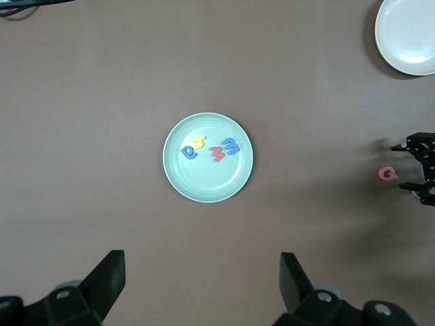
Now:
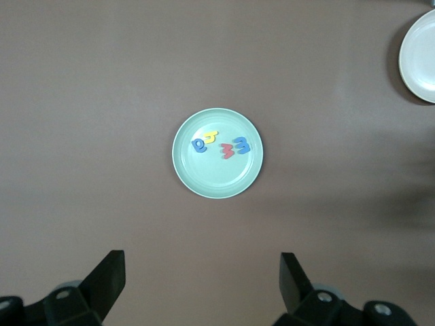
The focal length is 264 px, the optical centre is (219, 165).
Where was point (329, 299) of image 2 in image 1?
on the gripper
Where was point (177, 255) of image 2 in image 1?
[183, 263]
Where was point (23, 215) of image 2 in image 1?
[30, 244]
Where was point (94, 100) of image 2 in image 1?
[82, 123]
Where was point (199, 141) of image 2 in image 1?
[188, 148]
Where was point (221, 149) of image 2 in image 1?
[211, 152]
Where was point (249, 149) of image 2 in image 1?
[239, 149]
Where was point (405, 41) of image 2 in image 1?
[379, 18]
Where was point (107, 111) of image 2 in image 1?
[95, 132]
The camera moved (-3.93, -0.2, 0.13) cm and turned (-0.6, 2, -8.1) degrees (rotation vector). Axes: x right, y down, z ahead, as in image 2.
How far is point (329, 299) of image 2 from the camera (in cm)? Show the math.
In image 1: it moves with the camera, so can't triangulate
Estimated depth: about 10.3 cm
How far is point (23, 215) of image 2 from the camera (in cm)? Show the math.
In image 1: (30, 244)
Lens distortion: small
Without the rotation = (30, 244) rotated by (0.6, -2, 8.1) degrees = (7, 214)
Disparity in x = 7 - 23 = -16 px
Pixels from centre = 7 - 219 = -212 px
Depth = (focal length * move right - pixels from centre * move ahead) / disparity = (264 * (-3.93) - (-212) * 0.13) / (-16) = (-1037.52 - (-27.56)) / (-16) = -1009.96 / (-16) = 63.1 cm
